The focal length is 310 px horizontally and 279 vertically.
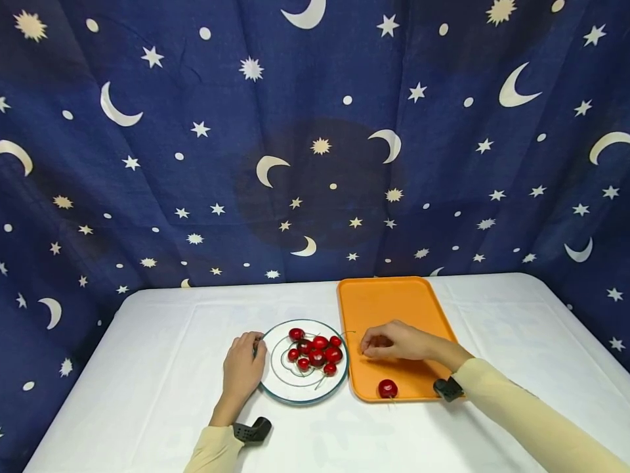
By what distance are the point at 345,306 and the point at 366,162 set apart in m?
0.347

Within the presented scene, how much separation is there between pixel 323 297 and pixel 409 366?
0.773 feet

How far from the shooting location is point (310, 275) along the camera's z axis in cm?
75.5

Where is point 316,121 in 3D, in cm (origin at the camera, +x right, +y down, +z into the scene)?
(0.2, -20.7, 50.2)

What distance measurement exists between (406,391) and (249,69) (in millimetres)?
615

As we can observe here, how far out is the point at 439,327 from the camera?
63.1 cm

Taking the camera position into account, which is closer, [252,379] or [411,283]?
[252,379]

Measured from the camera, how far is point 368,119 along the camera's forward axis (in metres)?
0.502

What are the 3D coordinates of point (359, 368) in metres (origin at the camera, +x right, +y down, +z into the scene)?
(0.082, 0.269, 0.569)

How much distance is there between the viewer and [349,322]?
64.7cm

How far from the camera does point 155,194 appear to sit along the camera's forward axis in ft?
1.832

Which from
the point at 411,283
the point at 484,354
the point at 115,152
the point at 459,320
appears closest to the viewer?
the point at 115,152

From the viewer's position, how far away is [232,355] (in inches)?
22.00

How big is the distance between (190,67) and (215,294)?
1.753 feet

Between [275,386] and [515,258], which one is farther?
[515,258]

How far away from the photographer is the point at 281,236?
65.3cm

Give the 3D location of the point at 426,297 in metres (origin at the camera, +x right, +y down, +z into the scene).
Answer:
(0.250, 0.152, 0.704)

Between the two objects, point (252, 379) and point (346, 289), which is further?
point (346, 289)

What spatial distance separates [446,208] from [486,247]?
18.2cm

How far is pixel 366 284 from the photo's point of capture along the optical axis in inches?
29.09

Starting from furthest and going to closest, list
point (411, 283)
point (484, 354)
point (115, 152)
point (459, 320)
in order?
1. point (411, 283)
2. point (459, 320)
3. point (484, 354)
4. point (115, 152)

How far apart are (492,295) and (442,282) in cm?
10.9

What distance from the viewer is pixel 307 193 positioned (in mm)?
596
